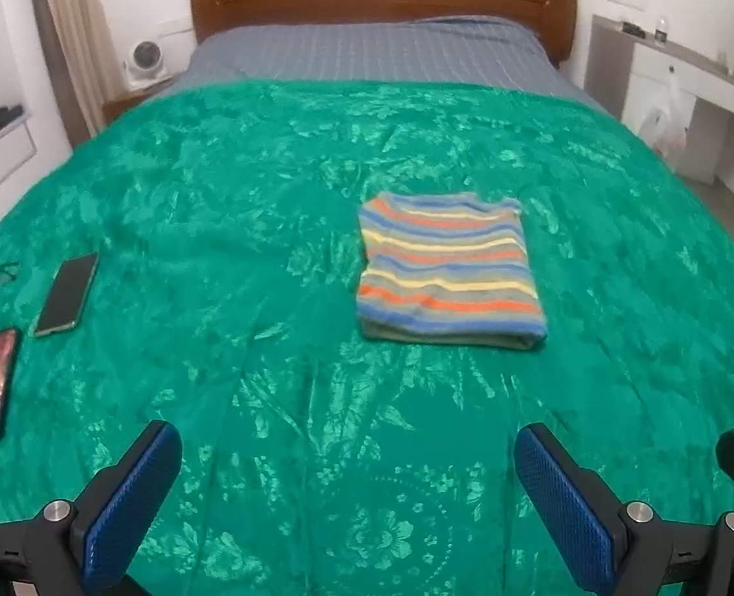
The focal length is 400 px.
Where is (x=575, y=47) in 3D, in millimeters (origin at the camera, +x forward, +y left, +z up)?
(1549, -1077, 1276)

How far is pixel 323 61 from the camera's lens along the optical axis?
1228mm

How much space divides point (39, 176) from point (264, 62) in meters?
1.367

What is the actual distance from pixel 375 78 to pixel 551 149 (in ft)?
2.153

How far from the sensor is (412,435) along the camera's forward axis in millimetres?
303

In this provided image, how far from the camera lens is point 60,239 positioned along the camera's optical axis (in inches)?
20.02

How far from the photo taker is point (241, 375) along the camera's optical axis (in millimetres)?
341

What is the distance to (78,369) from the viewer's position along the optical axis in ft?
1.111

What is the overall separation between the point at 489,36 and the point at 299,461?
1.669 meters

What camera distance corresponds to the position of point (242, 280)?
0.431 meters

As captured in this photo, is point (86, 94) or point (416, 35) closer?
point (416, 35)

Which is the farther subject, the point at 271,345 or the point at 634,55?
the point at 634,55

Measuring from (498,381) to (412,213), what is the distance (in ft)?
0.858

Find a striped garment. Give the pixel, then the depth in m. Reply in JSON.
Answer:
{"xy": [449, 273], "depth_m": 0.429}

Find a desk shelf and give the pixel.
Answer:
(696, 74)

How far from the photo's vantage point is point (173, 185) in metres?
0.601

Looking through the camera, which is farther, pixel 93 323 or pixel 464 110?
pixel 464 110

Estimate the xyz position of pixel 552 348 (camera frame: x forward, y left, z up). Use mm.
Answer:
(358, -180, -48)

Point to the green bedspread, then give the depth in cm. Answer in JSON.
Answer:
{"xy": [286, 399], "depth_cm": 32.4}

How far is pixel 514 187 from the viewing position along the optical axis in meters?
0.578
